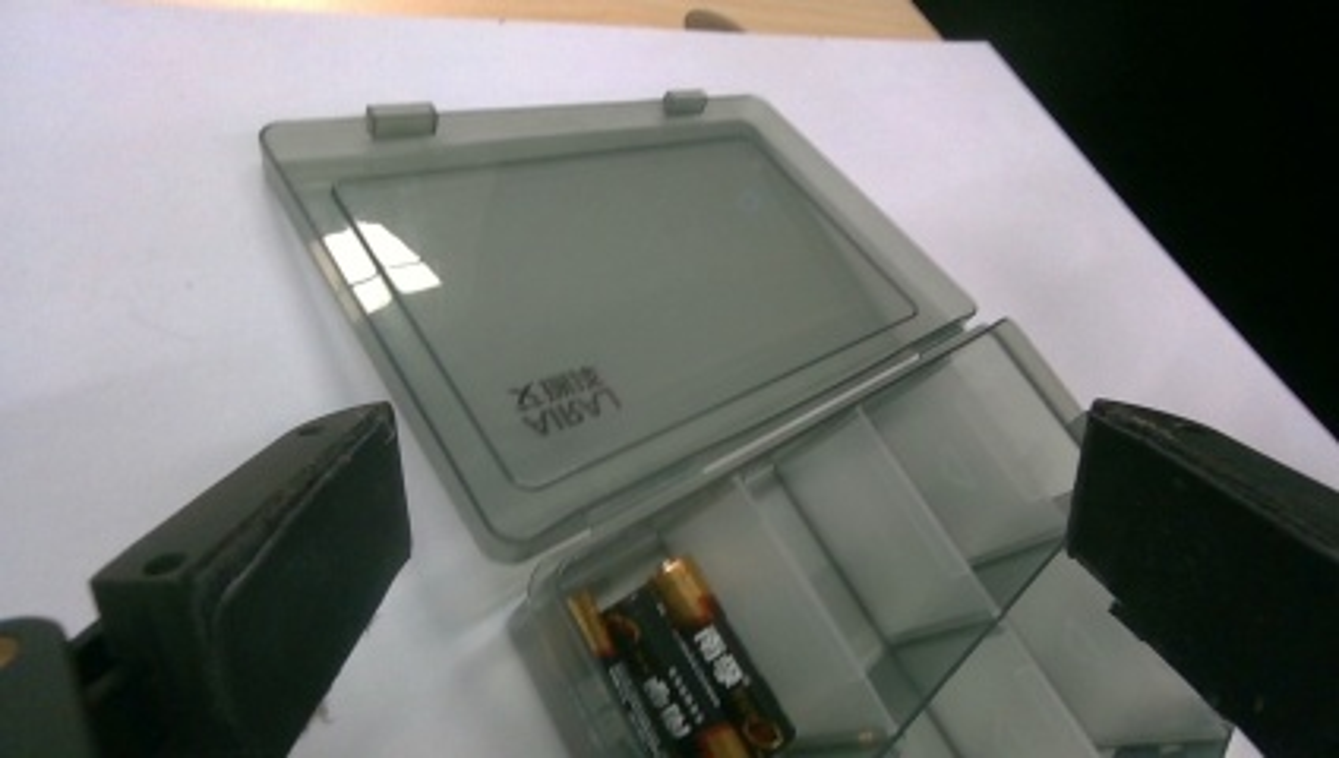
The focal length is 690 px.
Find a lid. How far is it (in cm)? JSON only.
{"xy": [620, 276], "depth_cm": 22.2}
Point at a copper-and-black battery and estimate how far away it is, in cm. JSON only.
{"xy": [667, 671], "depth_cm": 15.3}
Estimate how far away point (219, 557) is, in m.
0.056
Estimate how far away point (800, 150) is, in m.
0.311
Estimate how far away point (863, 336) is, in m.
0.262
